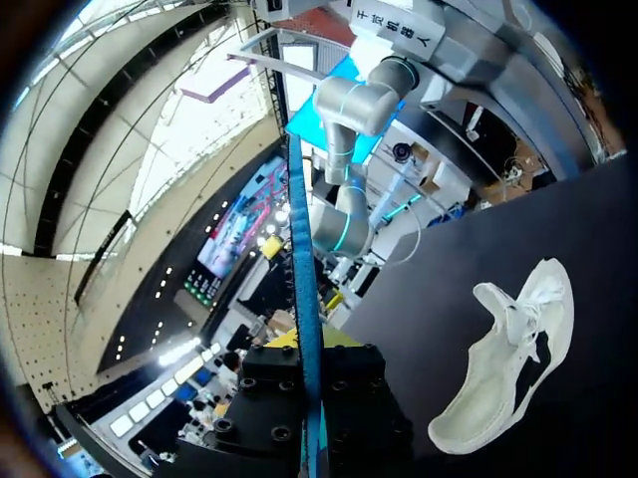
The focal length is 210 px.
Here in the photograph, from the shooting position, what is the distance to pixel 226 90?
1638 millimetres

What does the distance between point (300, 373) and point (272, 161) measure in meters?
7.12

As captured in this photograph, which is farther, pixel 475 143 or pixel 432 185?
pixel 432 185

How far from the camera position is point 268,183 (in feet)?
21.18

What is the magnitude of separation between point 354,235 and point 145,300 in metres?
7.18

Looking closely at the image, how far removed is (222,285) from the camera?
6237mm

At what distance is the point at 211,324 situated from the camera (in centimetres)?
616.8

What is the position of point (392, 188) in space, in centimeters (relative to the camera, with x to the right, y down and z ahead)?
(93.1, -68.7, 243.1)

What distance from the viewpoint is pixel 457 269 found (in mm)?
463

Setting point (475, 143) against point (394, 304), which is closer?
point (394, 304)

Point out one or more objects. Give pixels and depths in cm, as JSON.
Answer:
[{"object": "blue insole", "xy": [302, 249], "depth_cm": 7.8}]

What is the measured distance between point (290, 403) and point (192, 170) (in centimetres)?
604.7

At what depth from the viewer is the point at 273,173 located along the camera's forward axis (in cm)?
646.4

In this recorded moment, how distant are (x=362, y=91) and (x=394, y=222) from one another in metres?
4.54

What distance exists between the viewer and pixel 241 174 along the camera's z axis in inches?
236.75

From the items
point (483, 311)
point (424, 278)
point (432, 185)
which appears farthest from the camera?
point (432, 185)

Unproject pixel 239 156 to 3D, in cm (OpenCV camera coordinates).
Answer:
(-225.0, -254.8, 548.8)

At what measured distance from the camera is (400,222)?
4155mm
